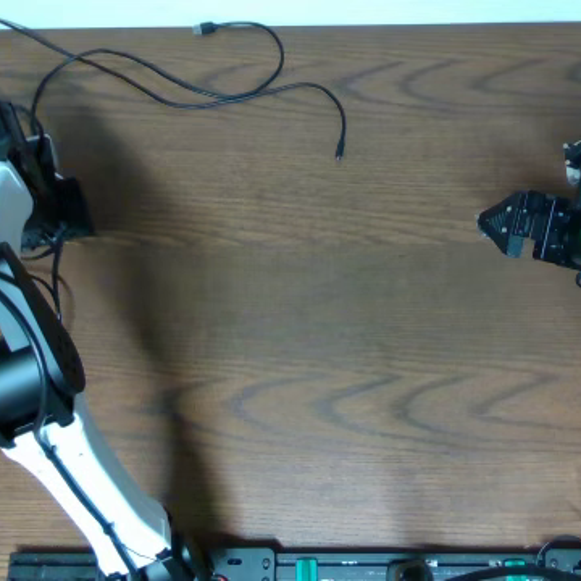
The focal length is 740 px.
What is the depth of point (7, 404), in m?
0.536
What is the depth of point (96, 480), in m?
0.608
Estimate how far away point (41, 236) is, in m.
0.868
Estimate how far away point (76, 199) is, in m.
0.877
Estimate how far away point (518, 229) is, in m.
0.729
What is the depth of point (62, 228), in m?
0.871
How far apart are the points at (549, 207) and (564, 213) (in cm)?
1.7
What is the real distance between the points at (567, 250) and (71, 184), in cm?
57.2
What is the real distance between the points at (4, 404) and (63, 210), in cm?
37.9
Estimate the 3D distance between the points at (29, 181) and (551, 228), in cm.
51.0
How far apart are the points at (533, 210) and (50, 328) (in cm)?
45.9
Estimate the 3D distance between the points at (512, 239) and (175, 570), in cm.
45.2
